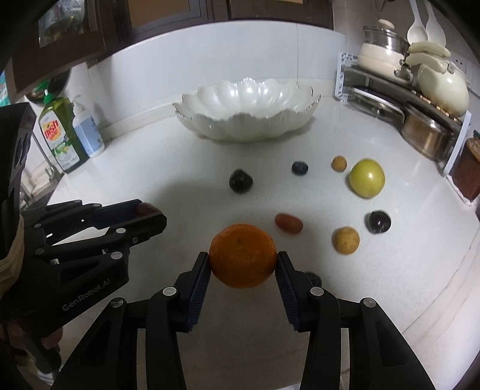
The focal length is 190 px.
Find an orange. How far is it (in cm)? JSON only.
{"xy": [242, 255], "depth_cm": 10.4}
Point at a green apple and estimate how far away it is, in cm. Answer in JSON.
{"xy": [367, 178], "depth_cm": 17.7}
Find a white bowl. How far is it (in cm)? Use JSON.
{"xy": [246, 117], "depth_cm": 22.3}
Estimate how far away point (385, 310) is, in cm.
11.3
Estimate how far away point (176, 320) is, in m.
0.062
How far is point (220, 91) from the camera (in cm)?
39.7
